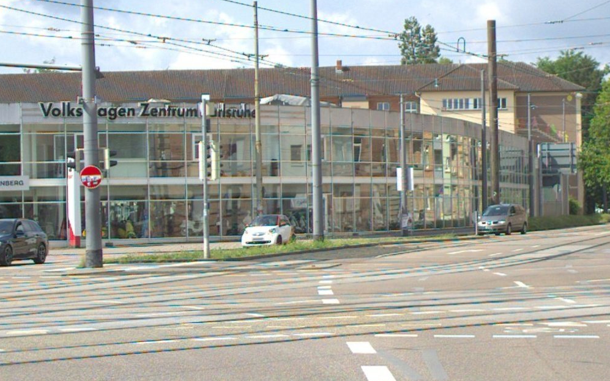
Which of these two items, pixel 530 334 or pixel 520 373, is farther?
pixel 530 334

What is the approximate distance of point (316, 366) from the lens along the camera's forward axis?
20494mm

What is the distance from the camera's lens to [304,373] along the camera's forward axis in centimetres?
1986

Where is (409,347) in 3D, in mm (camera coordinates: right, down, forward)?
(1129, 1692, 22746)

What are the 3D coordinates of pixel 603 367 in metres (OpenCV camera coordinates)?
(2.93, 1.72, 20.56)

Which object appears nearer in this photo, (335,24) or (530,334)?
(530,334)

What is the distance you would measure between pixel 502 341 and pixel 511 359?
2.32 metres

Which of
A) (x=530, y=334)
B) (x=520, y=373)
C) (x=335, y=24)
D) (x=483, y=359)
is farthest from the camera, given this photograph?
(x=335, y=24)

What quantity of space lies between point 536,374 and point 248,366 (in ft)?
9.26

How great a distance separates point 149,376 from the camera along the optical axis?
1964 centimetres

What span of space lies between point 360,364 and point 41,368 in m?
3.14

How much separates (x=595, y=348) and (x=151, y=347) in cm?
484

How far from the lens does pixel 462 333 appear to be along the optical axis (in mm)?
24958

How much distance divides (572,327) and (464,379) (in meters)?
6.48

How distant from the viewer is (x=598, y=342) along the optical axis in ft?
78.0

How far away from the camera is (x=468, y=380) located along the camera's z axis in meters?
19.3

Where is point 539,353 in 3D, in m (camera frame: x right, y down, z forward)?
(2.47, 1.71, 22.09)

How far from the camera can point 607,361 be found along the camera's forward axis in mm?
21243

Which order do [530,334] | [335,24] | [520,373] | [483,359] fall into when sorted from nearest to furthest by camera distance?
[520,373]
[483,359]
[530,334]
[335,24]

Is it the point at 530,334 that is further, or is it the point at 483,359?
the point at 530,334

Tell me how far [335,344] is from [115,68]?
110 ft

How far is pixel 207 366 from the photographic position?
20.4m

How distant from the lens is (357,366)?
20.5m
